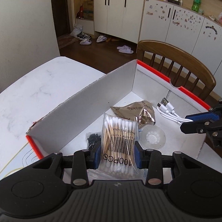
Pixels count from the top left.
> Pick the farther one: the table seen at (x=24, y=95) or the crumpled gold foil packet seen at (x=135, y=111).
Between the table seen at (x=24, y=95) and the crumpled gold foil packet seen at (x=135, y=111), the greater distance from the camera belongs to the table.
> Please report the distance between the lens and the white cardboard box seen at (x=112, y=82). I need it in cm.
In this image, the depth of the white cardboard box seen at (x=112, y=82) is roughly 25.8 cm.
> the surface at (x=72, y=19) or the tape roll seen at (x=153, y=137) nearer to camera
Of the surface at (x=72, y=19) and the tape roll seen at (x=153, y=137), the camera is closer to the tape roll seen at (x=153, y=137).
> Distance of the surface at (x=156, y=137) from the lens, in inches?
The surface at (x=156, y=137) lies at roughly 10.6 in from the camera.
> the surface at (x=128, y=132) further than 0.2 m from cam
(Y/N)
N
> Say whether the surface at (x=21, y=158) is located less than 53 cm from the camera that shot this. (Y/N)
Y
